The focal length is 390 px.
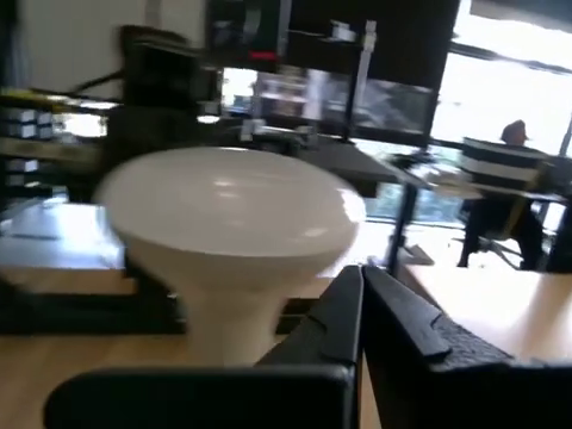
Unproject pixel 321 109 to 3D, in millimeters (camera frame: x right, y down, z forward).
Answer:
(290, -849, 3093)

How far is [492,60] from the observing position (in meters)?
3.13

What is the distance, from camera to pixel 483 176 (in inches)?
75.28

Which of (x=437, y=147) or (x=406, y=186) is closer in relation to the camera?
(x=406, y=186)

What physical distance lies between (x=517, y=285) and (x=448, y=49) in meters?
2.78

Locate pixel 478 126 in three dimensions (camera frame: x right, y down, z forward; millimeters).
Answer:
(1729, -788, 3295)

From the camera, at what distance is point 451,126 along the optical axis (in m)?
3.30

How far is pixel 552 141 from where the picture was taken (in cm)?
329.8

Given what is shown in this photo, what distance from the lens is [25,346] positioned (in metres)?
0.51

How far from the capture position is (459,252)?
283.2 centimetres

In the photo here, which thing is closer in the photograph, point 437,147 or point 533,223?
point 533,223

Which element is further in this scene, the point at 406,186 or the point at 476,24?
the point at 476,24

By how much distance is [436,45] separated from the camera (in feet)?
9.93

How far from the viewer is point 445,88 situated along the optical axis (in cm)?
321.0

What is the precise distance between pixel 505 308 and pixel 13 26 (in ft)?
9.60

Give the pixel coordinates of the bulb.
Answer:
(230, 227)

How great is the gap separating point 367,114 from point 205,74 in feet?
10.24

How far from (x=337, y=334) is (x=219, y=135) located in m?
0.22
